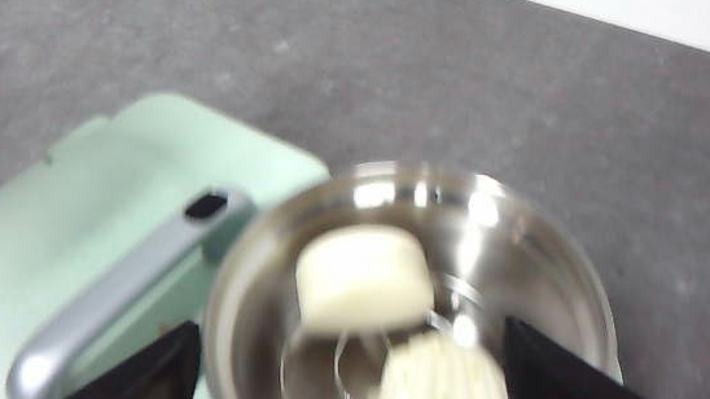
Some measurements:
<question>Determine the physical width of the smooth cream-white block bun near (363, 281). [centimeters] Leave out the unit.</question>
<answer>5.8</answer>
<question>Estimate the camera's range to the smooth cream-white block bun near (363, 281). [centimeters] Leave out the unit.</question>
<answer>25.1</answer>
